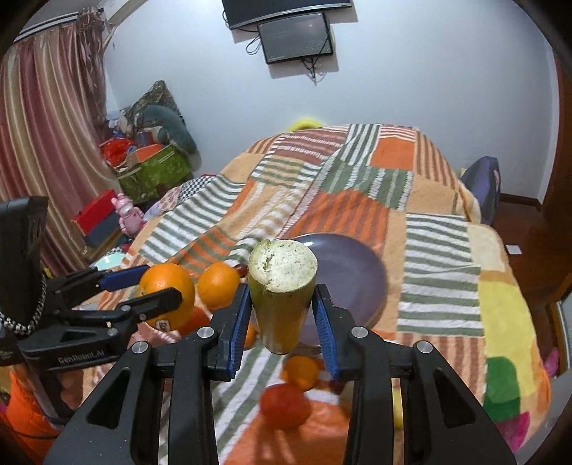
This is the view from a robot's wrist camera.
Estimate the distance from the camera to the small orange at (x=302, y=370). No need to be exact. 7 in
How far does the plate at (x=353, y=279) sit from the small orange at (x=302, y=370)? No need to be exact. 6 in
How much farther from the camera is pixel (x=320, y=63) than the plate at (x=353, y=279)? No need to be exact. 28 in
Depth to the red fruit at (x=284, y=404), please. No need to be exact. 6 in
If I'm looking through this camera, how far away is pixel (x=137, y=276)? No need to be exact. 7 in
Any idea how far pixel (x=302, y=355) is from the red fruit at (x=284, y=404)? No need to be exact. 3 in
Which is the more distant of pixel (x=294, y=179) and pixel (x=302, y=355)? Pixel (x=294, y=179)
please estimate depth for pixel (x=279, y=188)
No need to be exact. 21 in
